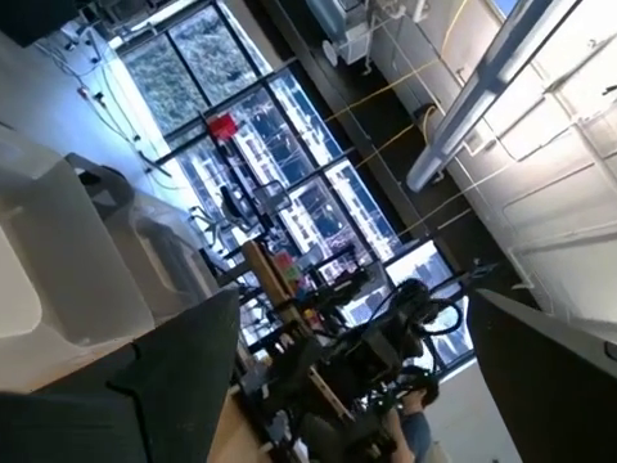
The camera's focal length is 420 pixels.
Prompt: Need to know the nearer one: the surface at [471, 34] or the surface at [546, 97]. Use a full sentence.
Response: Weighing the surface at [471, 34] against the surface at [546, 97] for camera distance, the nearer is the surface at [546, 97].

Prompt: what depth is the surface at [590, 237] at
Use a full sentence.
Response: In this image, the depth of the surface at [590, 237] is roughly 3.47 m.

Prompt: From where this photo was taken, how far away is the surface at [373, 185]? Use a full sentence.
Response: From where the picture was taken, the surface at [373, 185] is about 4.94 m away.

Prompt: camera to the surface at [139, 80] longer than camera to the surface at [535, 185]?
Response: Yes.

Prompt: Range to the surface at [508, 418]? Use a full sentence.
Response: Relative to the camera, the surface at [508, 418] sits at a depth of 0.09 m.

